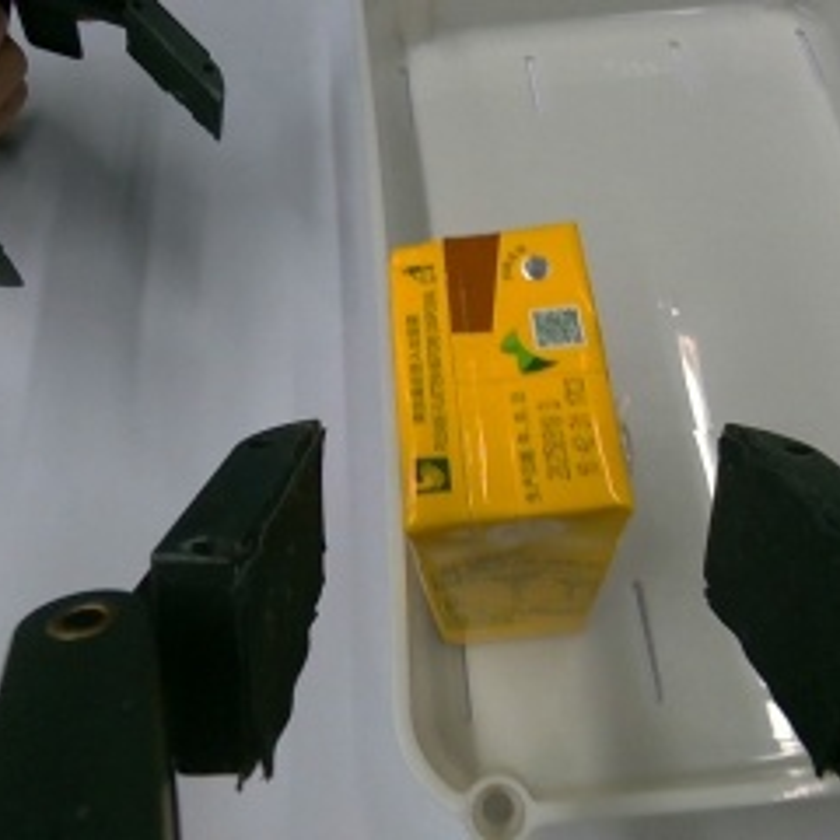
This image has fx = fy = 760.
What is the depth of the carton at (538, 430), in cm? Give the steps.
Real size ≈ 3.9 cm
Edges: (401, 446), (617, 421)
Apparent size = √((617 − 401)² + (446 − 421)²) = 217 px
Depth = focal length × real size ÷ apparent size = 760 × 3.9 ÷ 217 = 13.7 cm
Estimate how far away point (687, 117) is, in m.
0.32
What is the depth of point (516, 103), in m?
0.33
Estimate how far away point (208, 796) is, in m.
0.22
